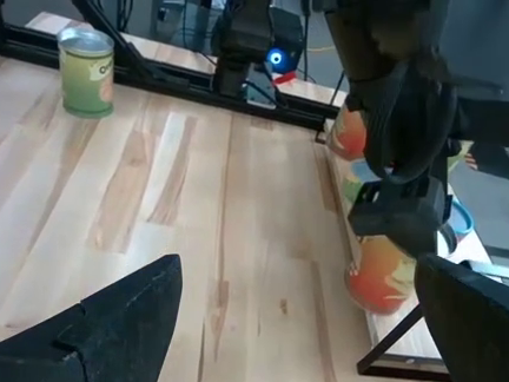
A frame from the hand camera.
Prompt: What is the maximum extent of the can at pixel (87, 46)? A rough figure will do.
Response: About 115 mm, I think.

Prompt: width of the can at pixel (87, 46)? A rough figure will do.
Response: 65 mm or so.

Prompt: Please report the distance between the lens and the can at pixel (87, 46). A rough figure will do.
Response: Looks like 488 mm.

